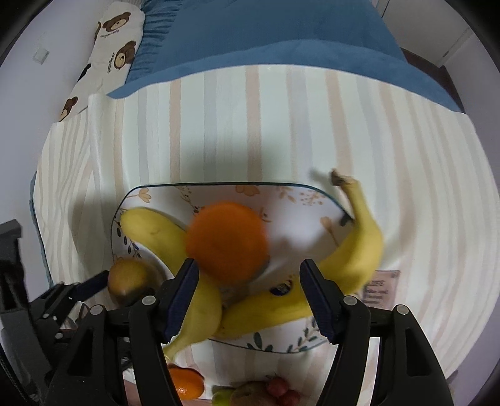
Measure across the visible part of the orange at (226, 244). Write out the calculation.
Actual span ≈ 5.8 cm
Opposite edges: (203, 270), (256, 212)
Span in the image = √((256 - 203)² + (270 - 212)²) = 79 px
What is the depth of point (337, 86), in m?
0.140
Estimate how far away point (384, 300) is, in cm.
12.3
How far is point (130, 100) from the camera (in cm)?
16.5
